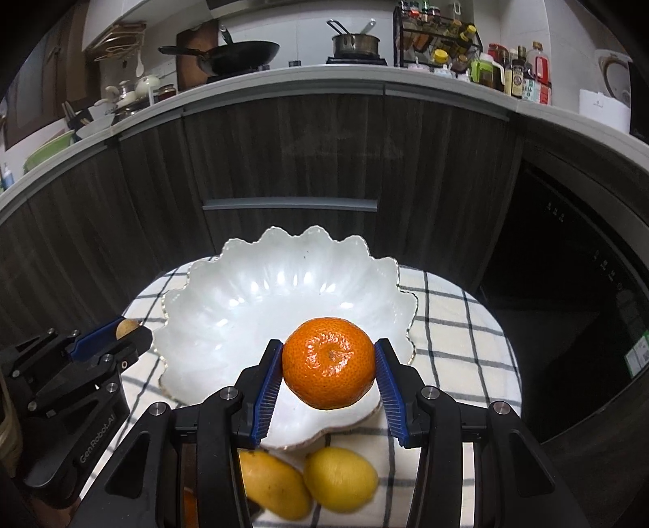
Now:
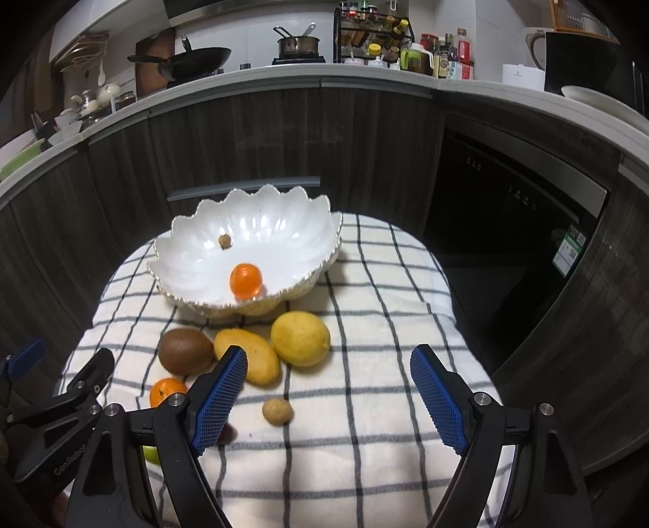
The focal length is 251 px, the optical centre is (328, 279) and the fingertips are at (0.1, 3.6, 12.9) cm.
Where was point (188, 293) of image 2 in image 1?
[204, 374]
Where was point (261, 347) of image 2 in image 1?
[290, 485]
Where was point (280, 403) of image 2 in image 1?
out of view
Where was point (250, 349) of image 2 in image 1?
[276, 486]
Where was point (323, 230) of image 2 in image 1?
[386, 308]
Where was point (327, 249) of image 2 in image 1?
[393, 335]
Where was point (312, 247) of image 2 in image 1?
[370, 328]
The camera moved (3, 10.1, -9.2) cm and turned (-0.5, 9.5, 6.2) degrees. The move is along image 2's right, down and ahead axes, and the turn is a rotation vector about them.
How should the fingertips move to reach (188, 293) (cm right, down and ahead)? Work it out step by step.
In image 1: (204, 374)
Lens distortion: too large to triangulate
Estimated depth ≈ 30.8 cm
Right of the camera ≈ -19.3 cm
Down from the camera ≈ 1.9 cm
From the fingertips = (right, down, depth) − fingertips = (-19.3, 1.9, 30.8) − (0.1, 3.6, 12.9) = (-19.4, -1.7, 17.9) cm
If I closed now, would that point be between the fingertips? no
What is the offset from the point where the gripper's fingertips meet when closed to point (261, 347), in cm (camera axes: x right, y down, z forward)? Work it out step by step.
In image 1: (290, 485)
Lens distortion: too large to triangulate
Estimated depth ≈ 23.8 cm
Right of the camera ≈ -6.7 cm
Down from the camera ≈ 6.8 cm
From the fingertips = (right, down, depth) − fingertips = (-6.7, 6.8, 23.8) − (0.1, 3.6, 12.9) = (-6.8, 3.2, 10.9) cm
If I closed now, would that point be between the fingertips? no
